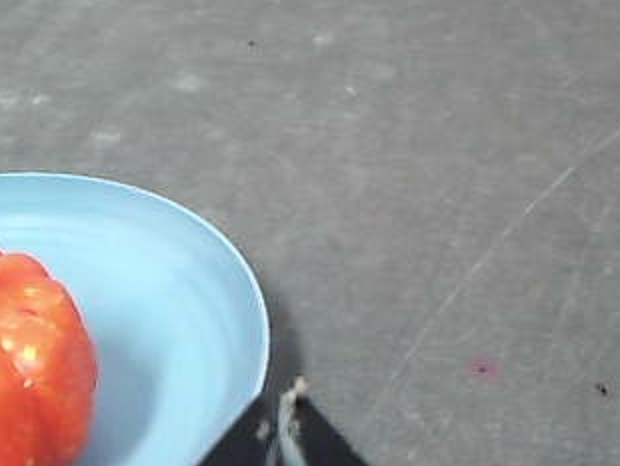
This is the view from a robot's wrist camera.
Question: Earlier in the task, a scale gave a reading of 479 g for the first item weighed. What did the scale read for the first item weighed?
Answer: 479 g

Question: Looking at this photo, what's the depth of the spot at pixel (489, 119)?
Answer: 17.1 inches

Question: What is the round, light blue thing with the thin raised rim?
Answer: It looks like a plate or shallow dish.

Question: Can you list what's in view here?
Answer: There is a blue plate, a shiny orange-red item that looks like a fruit or vegetable, a grey surface and the dark tips of a gripper.

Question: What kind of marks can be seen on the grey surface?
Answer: Scratches, pale smudges and small spots

